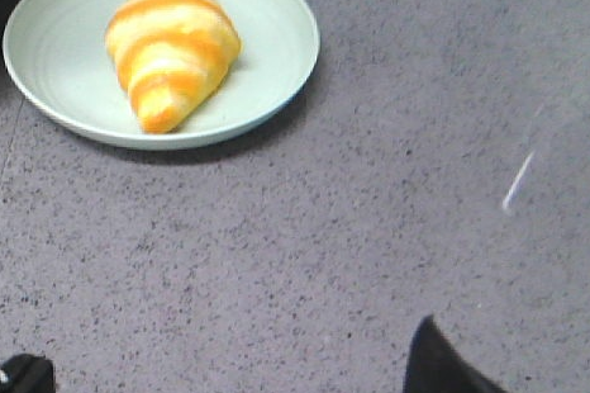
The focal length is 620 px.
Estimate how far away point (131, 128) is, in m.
0.371
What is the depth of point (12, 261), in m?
0.319
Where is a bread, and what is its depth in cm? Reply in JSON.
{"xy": [171, 38], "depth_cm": 36.2}
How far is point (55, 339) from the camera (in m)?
0.293
